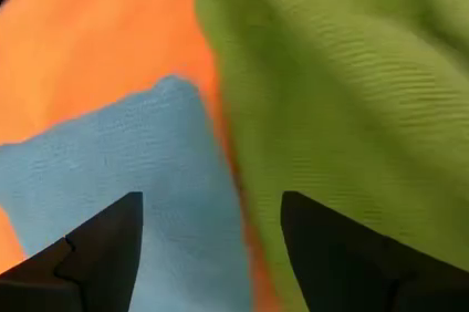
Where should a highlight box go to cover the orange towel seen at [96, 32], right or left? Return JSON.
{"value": "left"}
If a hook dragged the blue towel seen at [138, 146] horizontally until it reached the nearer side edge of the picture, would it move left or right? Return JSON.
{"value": "left"}
